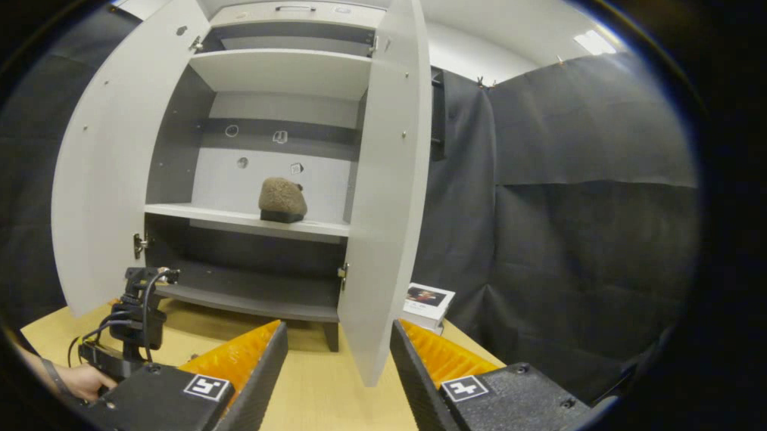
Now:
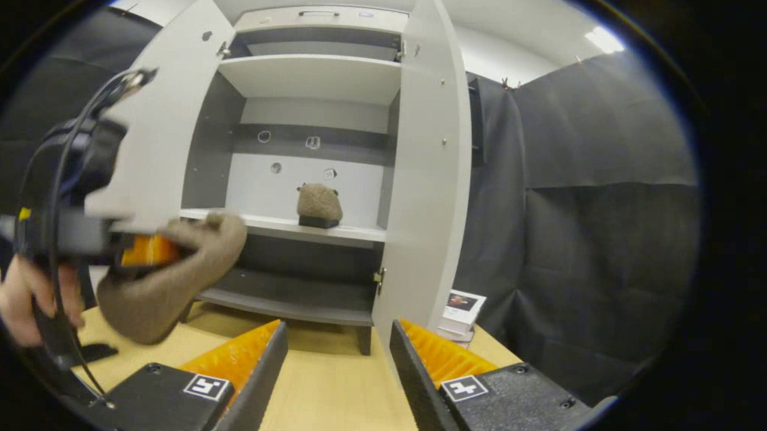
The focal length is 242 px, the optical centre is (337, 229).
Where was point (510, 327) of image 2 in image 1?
[482, 322]
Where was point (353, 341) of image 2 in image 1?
[321, 337]
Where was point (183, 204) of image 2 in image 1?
[148, 199]
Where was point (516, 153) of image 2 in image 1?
[487, 151]
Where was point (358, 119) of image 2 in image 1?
[326, 114]
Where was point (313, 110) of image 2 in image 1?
[281, 105]
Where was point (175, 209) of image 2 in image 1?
[139, 204]
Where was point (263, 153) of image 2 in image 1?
[230, 147]
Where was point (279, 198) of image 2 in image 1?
[243, 193]
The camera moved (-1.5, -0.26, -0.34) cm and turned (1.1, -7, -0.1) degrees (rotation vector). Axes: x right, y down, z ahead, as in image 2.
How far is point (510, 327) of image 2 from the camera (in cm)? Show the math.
In image 1: (482, 322)
Lens distortion: too large to triangulate
Depth by eye: about 92.0 cm
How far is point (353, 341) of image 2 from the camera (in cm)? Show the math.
In image 1: (321, 337)
Lens distortion: too large to triangulate
Depth by eye: about 53.4 cm
